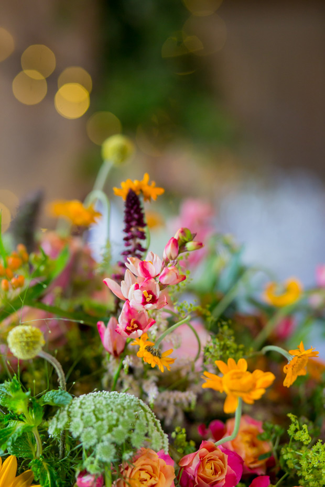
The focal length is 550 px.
Q1. Say how far the yellow craspedia ball at (x=25, y=341) is from the orange cosmos flower at (x=238, y=383).
[1] 29.7 cm
[2] 14.4 cm
A1. [2] 14.4 cm

Q2. ok so the peach rose bloom at (x=248, y=444) and the thin green stem at (x=236, y=426), which one is further away from the camera in this shot
[1] the peach rose bloom
[2] the thin green stem
A2. [1] the peach rose bloom

Q3. the depth at the flower bud cluster at (x=109, y=427)?
[1] 19.2 cm
[2] 33.9 cm
[3] 59.8 cm
[4] 105.6 cm
A3. [2] 33.9 cm

Q4. How much farther into the scene does the surface at (x=174, y=416) lie than the orange cosmos flower at (x=238, y=383)?
[1] 11.8 cm
[2] 6.0 cm
[3] 23.2 cm
[4] 45.4 cm
A4. [1] 11.8 cm

Q5. Check: the yellow craspedia ball at (x=25, y=341) nearer than 90 cm to camera?
[1] No
[2] Yes
A5. [2] Yes

Q6. Which of these is closer to the viewer: the surface at (x=173, y=249) or the surface at (x=26, y=228)?
[1] the surface at (x=173, y=249)
[2] the surface at (x=26, y=228)
A6. [1] the surface at (x=173, y=249)

